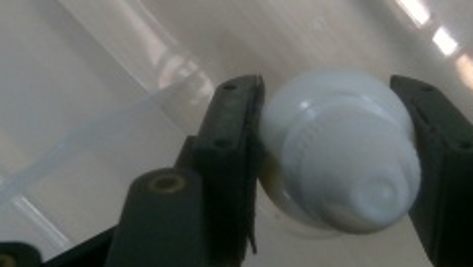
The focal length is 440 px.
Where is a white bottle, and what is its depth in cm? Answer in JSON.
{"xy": [340, 172], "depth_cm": 7.0}
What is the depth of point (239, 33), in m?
0.173
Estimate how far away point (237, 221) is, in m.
0.075
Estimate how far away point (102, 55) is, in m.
0.176
